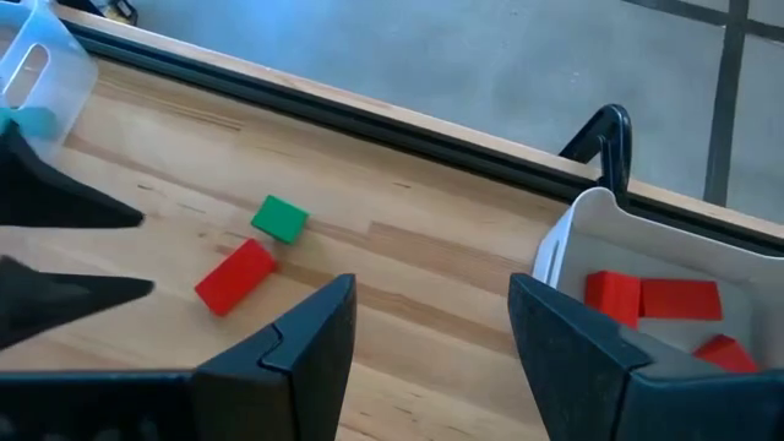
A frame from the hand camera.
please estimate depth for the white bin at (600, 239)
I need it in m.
~0.343 m.

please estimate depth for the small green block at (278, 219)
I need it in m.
~0.327 m.

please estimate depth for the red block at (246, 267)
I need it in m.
~0.323 m.

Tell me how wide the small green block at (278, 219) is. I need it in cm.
~3.9 cm.

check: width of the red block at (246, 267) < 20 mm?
No.

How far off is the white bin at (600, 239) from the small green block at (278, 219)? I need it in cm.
~27.6 cm.

